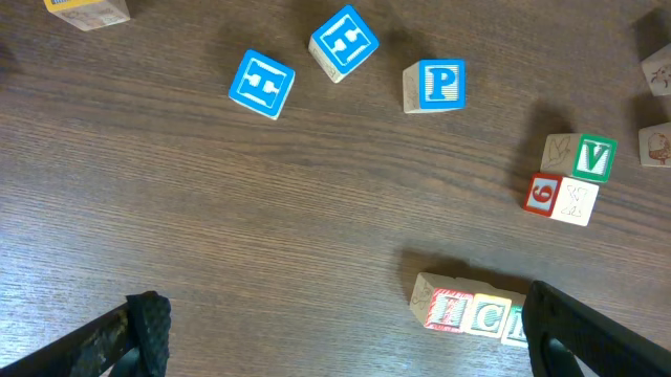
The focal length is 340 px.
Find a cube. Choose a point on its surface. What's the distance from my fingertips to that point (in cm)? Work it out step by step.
Where the fingertips would meet: at (332, 309), depth: about 9.5 cm
Cube: at (343, 41), depth: about 20.1 cm
Ahead = object depth - fingertip depth = 20.1 - 9.5 = 10.6 cm
Right of the fingertips: about 0.5 cm
Down from the fingertips: about -12.1 cm
Distance = sqrt(ahead^2 + right^2 + down^2) = sqrt(10.6^2 + 0.5^2 + (-12.1)^2) = 16.1 cm
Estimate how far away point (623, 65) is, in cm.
26.3
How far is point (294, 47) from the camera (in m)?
0.228
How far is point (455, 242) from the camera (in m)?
0.262
